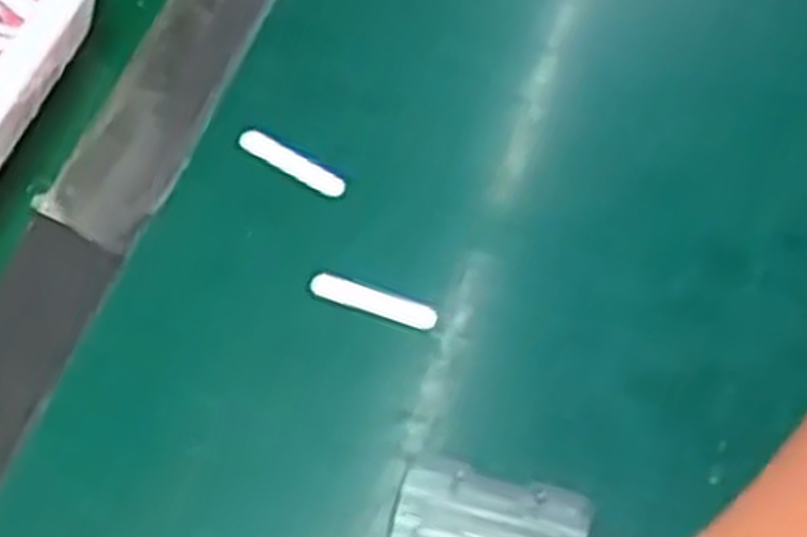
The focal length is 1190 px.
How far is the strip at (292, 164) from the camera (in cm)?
52.2
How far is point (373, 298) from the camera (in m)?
0.48
